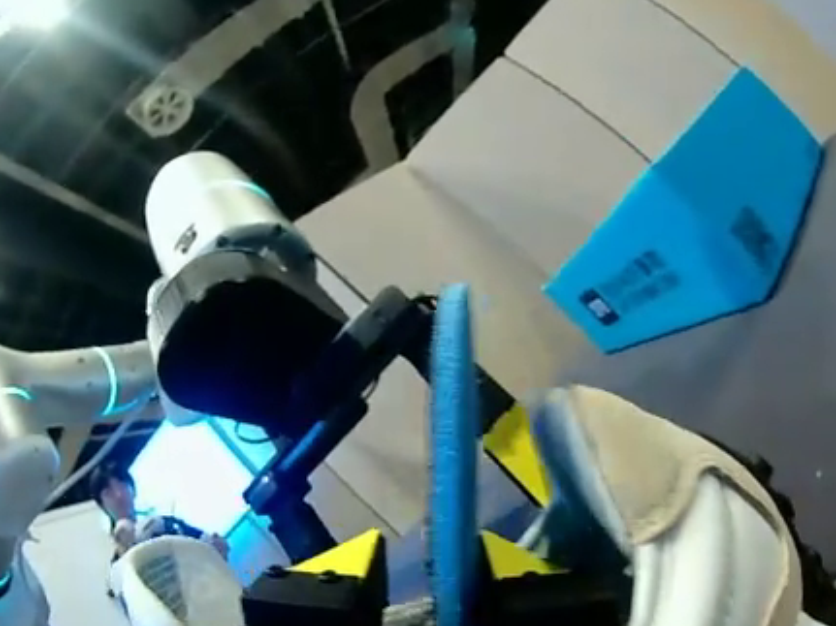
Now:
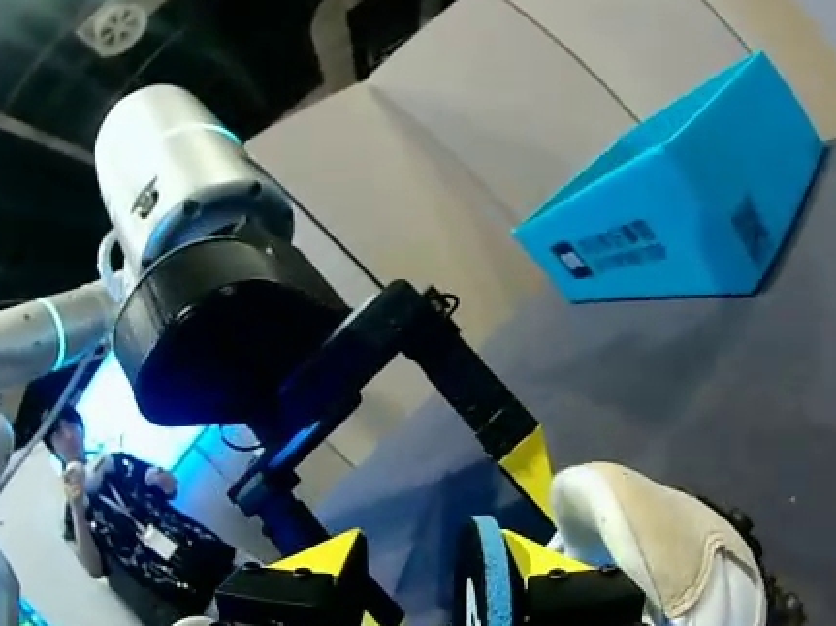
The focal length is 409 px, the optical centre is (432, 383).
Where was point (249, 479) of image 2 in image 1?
[261, 479]
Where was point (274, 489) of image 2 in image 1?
[284, 488]
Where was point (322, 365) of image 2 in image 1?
[330, 365]
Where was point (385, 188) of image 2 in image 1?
[429, 264]
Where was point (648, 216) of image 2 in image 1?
[657, 244]
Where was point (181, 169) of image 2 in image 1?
[217, 213]
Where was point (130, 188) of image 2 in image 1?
[173, 233]
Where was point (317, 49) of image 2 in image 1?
[358, 133]
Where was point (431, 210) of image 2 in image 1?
[475, 283]
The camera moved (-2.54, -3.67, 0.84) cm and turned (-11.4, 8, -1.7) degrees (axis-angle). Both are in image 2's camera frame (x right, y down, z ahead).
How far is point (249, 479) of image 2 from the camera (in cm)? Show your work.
In image 1: (261, 479)
Lens distortion: too large to triangulate
Depth by eye ≈ 17.2 cm
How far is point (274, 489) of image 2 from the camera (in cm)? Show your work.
In image 1: (284, 488)
Lens distortion: too large to triangulate
Depth by eye ≈ 17.1 cm
